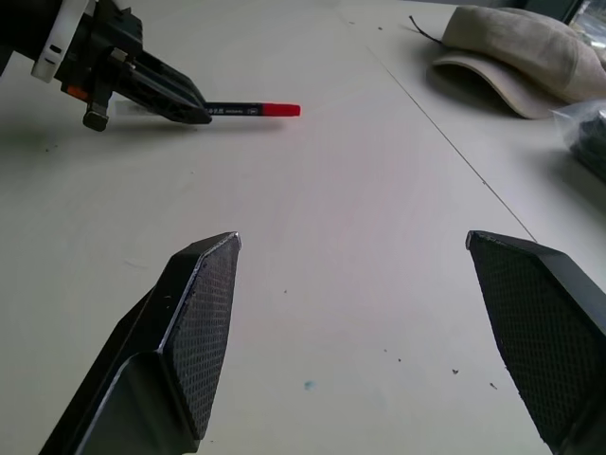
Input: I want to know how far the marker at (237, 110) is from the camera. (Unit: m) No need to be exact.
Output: 0.31 m
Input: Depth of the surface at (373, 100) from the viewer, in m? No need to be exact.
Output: 0.38 m
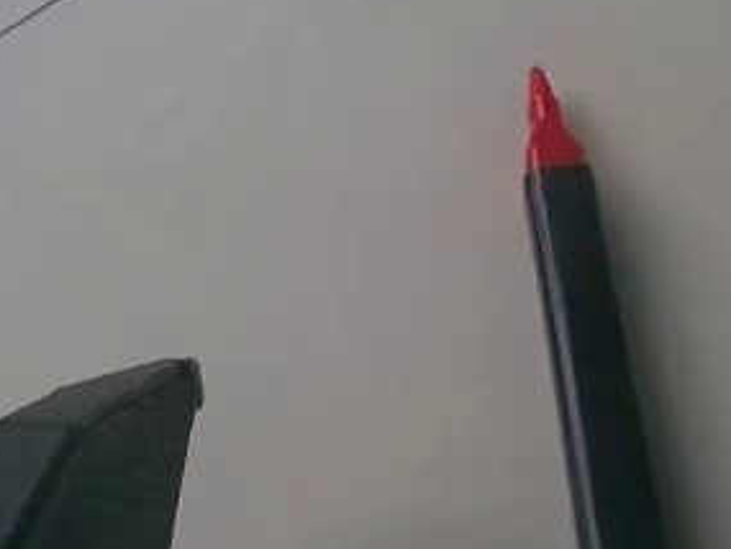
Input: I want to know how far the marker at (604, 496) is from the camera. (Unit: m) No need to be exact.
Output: 0.11 m
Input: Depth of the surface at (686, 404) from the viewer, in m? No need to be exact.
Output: 0.12 m
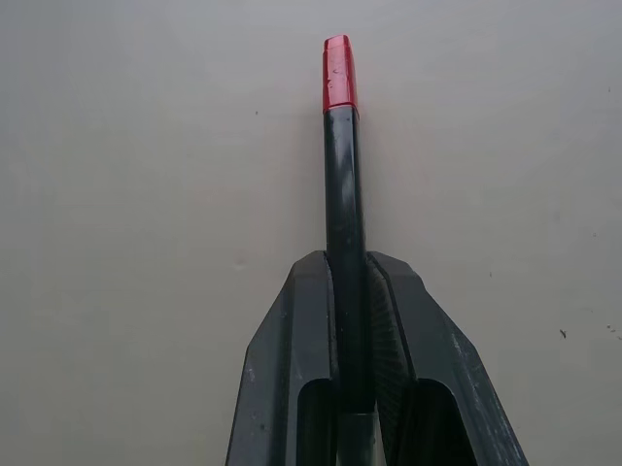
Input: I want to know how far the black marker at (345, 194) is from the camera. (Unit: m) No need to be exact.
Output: 0.10 m
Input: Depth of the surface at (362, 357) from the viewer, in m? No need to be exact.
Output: 0.08 m
